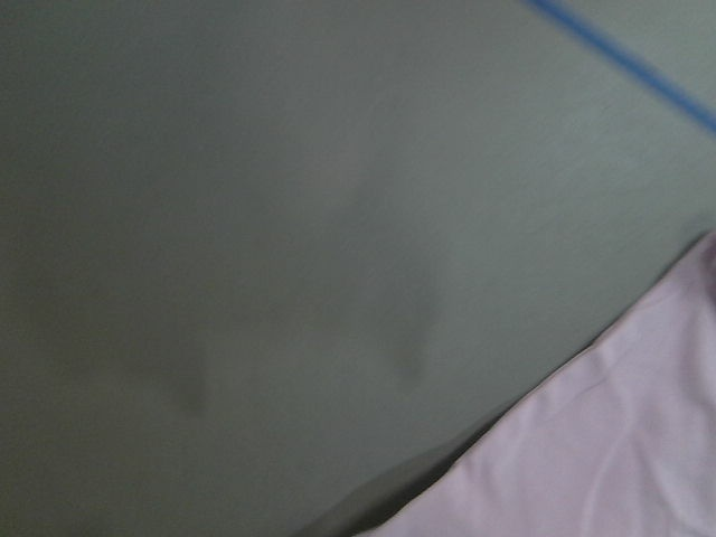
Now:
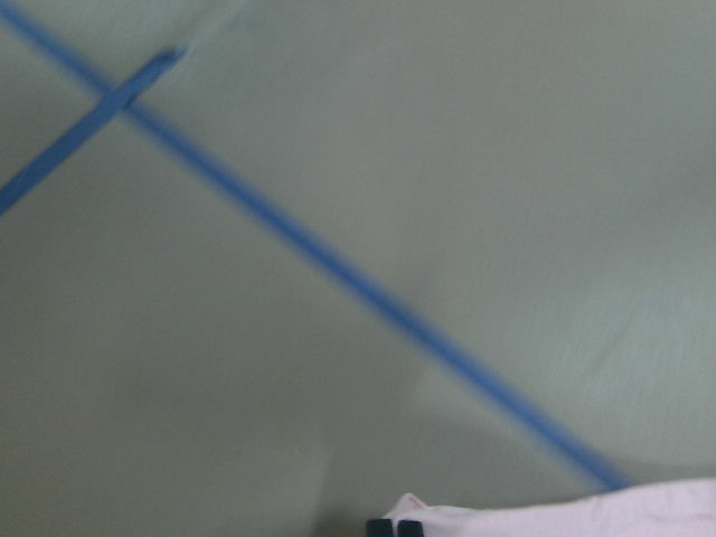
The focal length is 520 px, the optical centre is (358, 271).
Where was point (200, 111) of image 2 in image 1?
out of view
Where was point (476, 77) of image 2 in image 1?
out of view
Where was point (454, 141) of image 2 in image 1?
out of view
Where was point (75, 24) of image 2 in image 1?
out of view
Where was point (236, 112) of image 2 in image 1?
out of view
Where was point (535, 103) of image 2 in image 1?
out of view
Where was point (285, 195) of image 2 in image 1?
out of view
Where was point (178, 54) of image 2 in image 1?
out of view
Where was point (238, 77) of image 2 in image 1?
out of view
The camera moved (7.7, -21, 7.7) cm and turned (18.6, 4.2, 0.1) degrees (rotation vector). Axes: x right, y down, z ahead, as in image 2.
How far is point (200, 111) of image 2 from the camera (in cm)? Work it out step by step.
Match in image 1: out of view, so can't triangulate
Estimated depth: about 26.8 cm
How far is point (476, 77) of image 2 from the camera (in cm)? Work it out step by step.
Match in image 1: out of view, so can't triangulate
Estimated depth: about 30.8 cm
